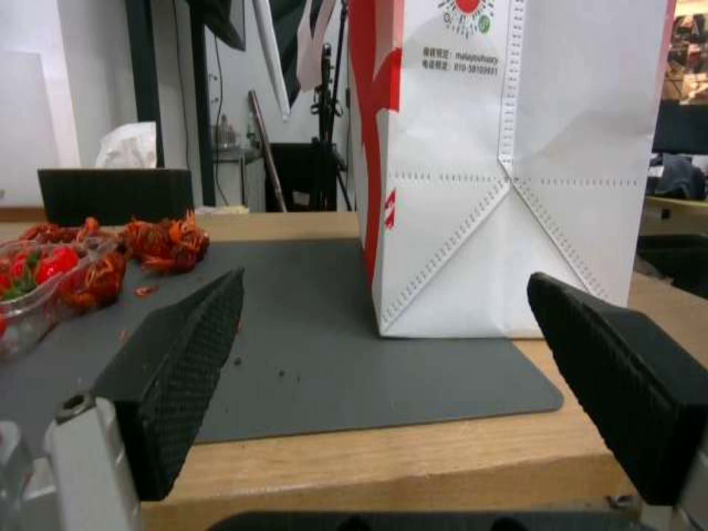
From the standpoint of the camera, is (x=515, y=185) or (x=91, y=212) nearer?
(x=515, y=185)

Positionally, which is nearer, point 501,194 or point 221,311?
point 221,311

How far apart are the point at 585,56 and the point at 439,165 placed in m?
0.113

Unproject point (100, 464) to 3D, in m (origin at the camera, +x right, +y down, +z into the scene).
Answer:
(-0.045, 0.027, 0.063)

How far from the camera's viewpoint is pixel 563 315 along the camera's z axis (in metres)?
0.105

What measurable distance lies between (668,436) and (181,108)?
1280 millimetres

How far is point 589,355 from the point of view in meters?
0.094

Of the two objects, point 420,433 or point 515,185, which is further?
point 515,185

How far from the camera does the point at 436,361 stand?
0.826 ft

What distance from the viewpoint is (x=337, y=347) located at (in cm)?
26.9

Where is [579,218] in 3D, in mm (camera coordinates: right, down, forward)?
(166, -25, 264)

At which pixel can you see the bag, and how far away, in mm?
(517, 148), 256 mm

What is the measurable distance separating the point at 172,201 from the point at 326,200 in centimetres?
158.5

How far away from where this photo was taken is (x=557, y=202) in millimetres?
262

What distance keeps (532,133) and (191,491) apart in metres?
0.265

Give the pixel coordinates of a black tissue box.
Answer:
[110, 192]

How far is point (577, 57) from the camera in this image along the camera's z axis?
0.245m

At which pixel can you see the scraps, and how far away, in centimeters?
[163, 240], 47.1 centimeters

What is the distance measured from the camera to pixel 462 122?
0.825 ft

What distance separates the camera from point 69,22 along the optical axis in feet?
2.337
